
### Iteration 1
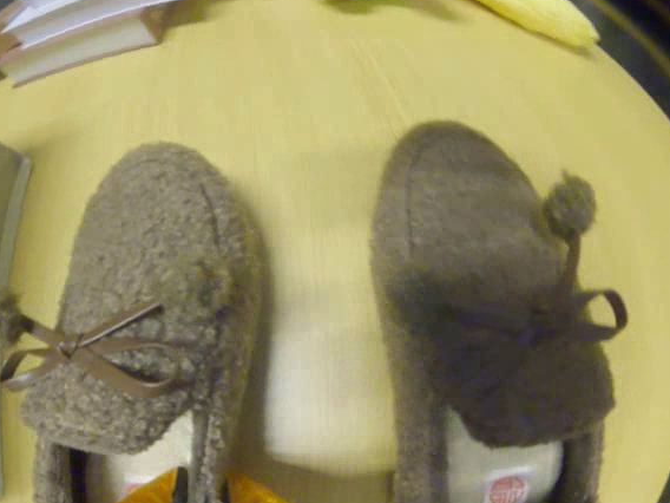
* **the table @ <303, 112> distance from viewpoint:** 22.5 centimetres
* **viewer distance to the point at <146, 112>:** 23.0 centimetres

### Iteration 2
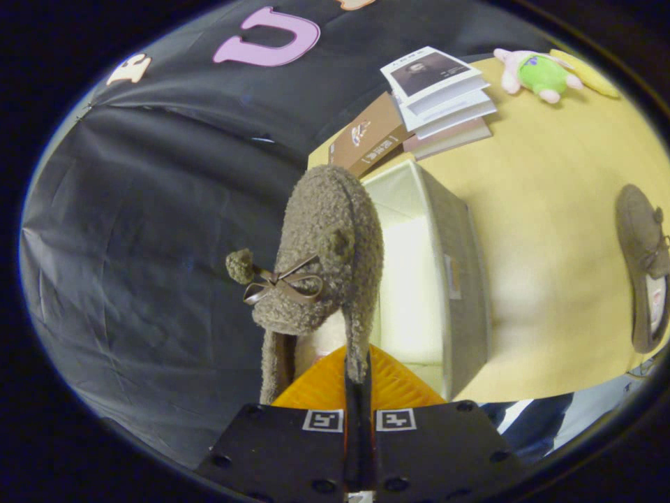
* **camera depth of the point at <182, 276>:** 54.6 centimetres

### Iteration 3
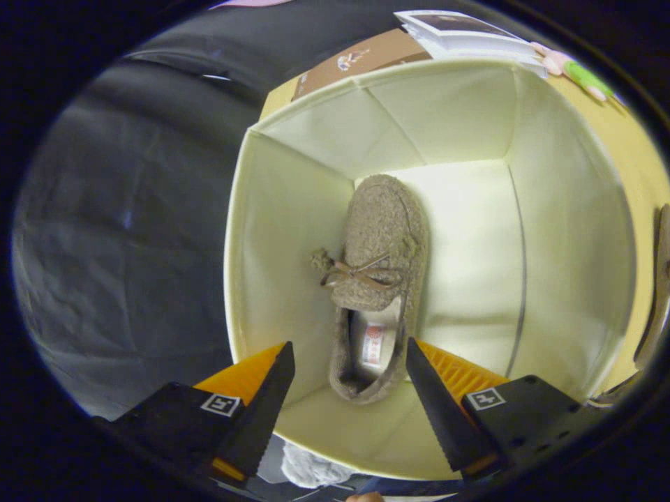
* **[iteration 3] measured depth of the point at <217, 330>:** 51.4 centimetres
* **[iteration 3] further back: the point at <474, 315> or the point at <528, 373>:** the point at <474, 315>
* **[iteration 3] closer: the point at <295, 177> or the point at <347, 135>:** the point at <347, 135>
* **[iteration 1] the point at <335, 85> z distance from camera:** 23.7 centimetres
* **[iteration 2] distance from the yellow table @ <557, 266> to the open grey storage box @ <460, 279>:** 16.7 centimetres
